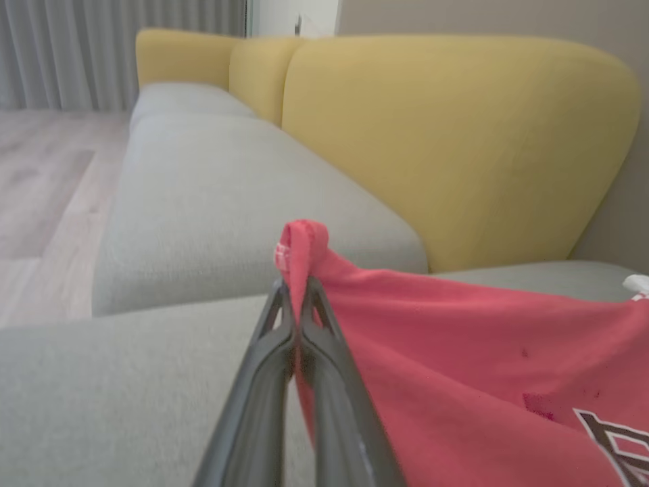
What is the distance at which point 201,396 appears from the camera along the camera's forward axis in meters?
0.230

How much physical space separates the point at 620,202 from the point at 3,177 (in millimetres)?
2199

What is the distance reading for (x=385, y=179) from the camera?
0.808m

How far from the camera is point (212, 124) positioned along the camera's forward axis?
43.43 inches

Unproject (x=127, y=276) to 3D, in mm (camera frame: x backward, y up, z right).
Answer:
(-420, -44, -265)

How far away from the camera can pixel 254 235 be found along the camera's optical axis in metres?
0.507

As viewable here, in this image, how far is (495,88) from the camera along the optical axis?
565 millimetres

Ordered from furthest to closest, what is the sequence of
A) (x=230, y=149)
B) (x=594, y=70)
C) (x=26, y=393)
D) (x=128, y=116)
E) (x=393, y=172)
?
(x=128, y=116) > (x=230, y=149) > (x=393, y=172) > (x=594, y=70) > (x=26, y=393)

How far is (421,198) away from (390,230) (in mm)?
136

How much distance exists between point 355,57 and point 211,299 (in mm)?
807

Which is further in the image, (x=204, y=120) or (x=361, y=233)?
(x=204, y=120)

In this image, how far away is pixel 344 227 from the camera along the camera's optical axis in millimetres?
578

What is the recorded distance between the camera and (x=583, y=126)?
0.540 metres

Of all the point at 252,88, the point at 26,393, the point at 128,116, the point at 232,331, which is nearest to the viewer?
the point at 26,393

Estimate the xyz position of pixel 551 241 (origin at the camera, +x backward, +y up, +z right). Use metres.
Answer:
(-0.658, 0.003, 0.430)

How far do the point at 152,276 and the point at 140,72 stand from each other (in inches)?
98.10

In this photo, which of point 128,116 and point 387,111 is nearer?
point 387,111

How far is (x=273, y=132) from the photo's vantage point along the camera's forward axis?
1.160 metres

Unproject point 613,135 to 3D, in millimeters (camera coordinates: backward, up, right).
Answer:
(-577, 179, 479)

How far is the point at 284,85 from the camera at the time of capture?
1.441 m

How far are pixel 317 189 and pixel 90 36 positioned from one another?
3.283 meters

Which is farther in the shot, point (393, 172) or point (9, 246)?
point (9, 246)

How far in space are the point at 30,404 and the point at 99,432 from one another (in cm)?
6.1
